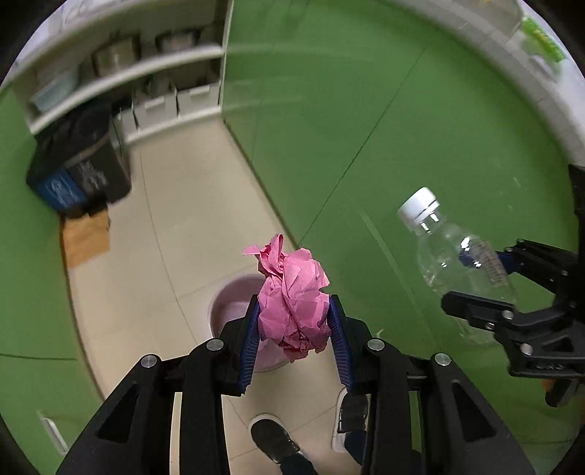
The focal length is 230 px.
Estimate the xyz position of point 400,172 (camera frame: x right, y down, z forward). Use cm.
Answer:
(16.3, -11.5, 30.5)

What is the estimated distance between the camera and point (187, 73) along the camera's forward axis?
822 mm

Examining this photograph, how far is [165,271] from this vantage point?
68.8cm

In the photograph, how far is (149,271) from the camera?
26.40 inches

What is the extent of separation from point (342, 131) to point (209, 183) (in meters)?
0.652

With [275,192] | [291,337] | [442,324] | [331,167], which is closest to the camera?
[291,337]

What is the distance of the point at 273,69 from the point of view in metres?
0.448

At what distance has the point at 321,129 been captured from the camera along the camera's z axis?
42.0 centimetres

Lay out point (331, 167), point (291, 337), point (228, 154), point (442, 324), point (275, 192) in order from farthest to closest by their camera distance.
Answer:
point (228, 154)
point (275, 192)
point (331, 167)
point (442, 324)
point (291, 337)

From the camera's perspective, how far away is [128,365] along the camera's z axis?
1.724 feet

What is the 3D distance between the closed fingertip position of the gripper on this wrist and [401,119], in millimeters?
293

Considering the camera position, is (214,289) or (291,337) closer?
(291,337)

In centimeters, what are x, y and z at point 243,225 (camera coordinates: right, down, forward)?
(-19.0, -7.9, 81.9)

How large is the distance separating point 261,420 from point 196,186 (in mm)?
896

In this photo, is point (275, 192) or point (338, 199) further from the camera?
point (275, 192)

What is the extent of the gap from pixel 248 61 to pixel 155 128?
0.582m

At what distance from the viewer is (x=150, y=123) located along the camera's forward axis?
769 mm

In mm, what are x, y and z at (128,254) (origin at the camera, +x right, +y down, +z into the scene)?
(-616, 27, 669)

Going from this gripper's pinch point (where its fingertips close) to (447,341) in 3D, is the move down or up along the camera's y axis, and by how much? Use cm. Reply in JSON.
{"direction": "down", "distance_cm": 14.3}

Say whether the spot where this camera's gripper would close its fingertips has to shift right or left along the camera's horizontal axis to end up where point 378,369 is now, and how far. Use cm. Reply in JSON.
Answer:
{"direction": "right", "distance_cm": 2.8}

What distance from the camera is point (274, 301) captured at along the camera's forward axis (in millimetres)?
101

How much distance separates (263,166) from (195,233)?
0.347 metres

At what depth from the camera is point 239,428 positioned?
0.541m

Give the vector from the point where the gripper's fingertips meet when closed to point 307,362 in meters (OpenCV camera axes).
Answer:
(0.042, 0.351, 0.551)

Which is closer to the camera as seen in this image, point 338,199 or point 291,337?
point 291,337

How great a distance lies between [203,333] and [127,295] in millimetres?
314

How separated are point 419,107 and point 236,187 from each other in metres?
0.770
